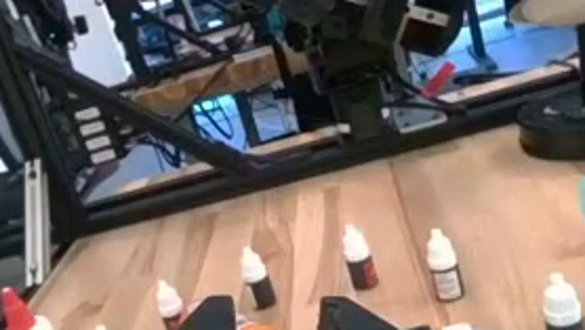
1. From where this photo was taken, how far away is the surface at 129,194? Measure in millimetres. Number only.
843
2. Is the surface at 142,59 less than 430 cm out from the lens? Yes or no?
yes
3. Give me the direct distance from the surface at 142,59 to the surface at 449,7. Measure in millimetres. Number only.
1562
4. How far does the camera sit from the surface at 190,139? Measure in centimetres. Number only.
78
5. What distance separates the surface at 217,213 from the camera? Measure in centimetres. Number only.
74
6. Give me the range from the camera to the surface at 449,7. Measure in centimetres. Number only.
59
